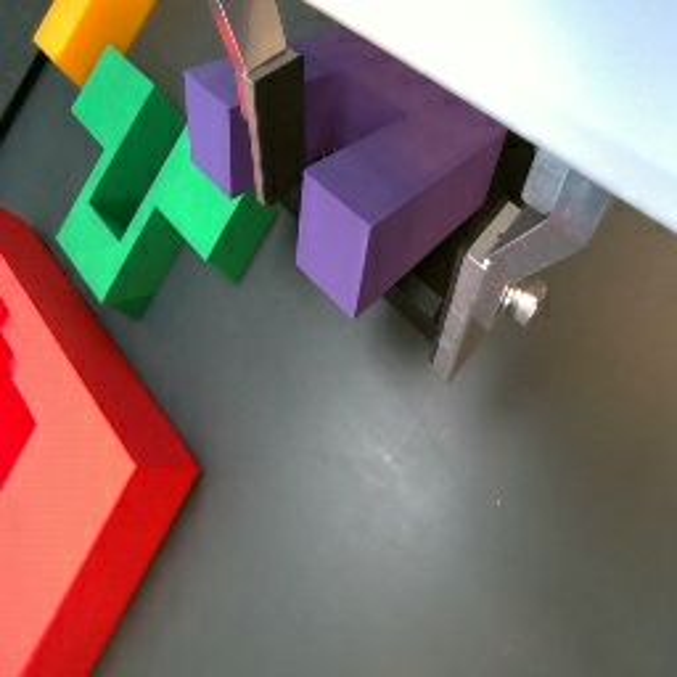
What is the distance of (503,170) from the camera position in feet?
0.637

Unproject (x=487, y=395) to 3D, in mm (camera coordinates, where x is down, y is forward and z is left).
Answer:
(19, 196, -75)

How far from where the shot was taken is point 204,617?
0.730 feet

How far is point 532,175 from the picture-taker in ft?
0.321

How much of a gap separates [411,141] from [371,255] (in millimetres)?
48

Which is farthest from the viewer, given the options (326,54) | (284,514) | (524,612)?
(284,514)

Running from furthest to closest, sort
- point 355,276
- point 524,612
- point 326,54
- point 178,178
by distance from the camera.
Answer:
1. point 178,178
2. point 326,54
3. point 524,612
4. point 355,276

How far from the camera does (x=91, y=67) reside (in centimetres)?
31.4

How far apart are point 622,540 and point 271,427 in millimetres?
167

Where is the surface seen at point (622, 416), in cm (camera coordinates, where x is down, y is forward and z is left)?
(2.4, 17.7, -12.6)

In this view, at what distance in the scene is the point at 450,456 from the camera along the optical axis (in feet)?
0.646

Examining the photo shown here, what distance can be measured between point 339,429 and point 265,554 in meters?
0.063

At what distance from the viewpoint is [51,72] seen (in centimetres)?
35.8

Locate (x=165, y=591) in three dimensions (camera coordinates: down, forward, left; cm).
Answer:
(10.6, 23.3, 9.4)

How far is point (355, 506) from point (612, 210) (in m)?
0.162

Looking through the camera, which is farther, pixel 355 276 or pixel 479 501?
pixel 479 501

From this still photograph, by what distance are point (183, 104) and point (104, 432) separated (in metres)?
0.189

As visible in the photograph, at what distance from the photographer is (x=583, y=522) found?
0.572 ft

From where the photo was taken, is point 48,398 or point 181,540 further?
point 181,540

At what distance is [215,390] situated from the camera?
9.68 inches

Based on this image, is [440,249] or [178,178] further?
[178,178]

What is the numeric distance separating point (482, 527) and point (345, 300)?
0.105m

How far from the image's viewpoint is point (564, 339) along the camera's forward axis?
189 mm
